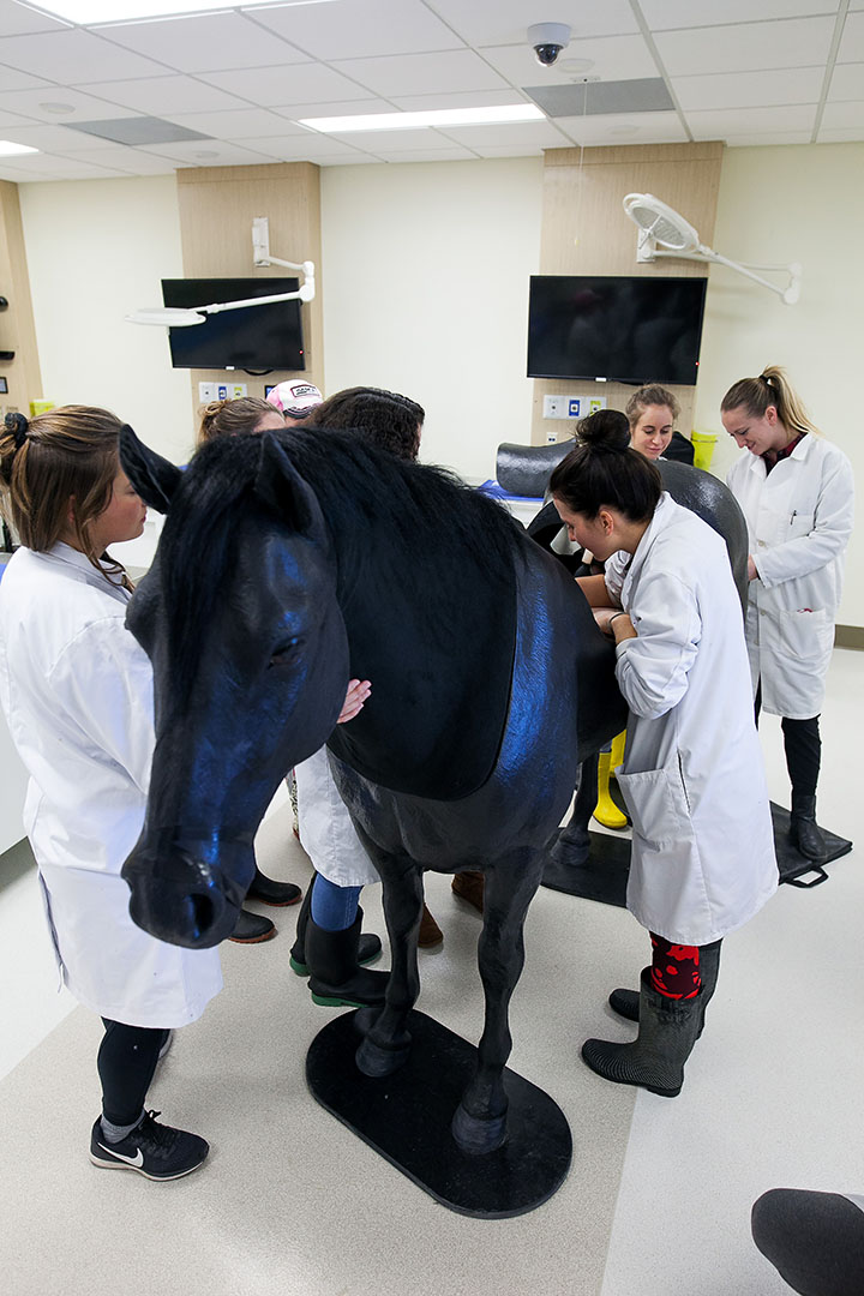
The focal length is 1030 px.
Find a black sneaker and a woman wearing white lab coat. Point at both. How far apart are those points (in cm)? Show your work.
Black sneaker: pixel (149, 1150), depth ~ 228.4 cm
Woman wearing white lab coat: pixel (673, 738), depth ~ 223.5 cm
Gap across the image ~ 147.3 cm
Depth gap = 228.4 - 223.5 = 4.9 cm
Distance = sqrt(gap across the image**2 + depth gap**2) = sqrt(147.3**2 + 4.9**2) = 147.4 cm
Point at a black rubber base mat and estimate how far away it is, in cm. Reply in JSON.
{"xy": [616, 863], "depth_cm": 350.0}
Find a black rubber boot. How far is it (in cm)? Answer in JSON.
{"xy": [651, 1045], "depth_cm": 253.3}
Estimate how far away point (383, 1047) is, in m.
2.52
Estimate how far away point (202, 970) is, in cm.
212.4
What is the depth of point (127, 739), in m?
1.89
